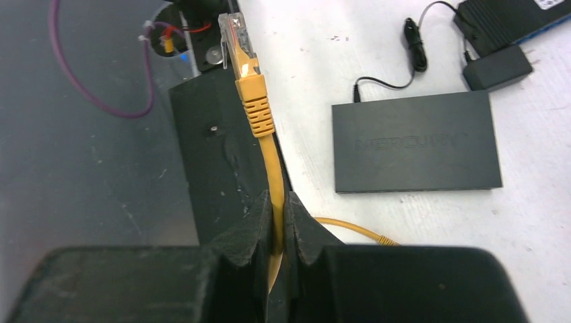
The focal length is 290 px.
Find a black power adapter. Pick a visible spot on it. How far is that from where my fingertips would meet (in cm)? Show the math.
Where the fingertips would meet: pixel (277, 197), depth ≈ 14.9 cm
Black power adapter: pixel (498, 70), depth ≈ 29.2 cm
Ahead = object depth - fingertip depth = 29.2 - 14.9 = 14.3 cm
Right of the fingertips ≈ 22.1 cm
Down from the fingertips ≈ -11.0 cm
Total distance = sqrt(ahead^2 + right^2 + down^2) = sqrt(14.3^2 + 22.1^2 + (-11.0)^2) = 28.5 cm
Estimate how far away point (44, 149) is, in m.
0.47
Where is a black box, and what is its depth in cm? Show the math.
Position in the image: (415, 142)
Edges: (334, 154), (494, 138)
Span in the image = sqrt((494 - 334)^2 + (154 - 138)^2) = 161 px
True span ≈ 15.6 cm
Distance from the camera = focal length * true span / span in the image = 290 * 15.6 / 161 = 28.1 cm
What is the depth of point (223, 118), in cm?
39.3
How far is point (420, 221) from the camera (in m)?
0.31
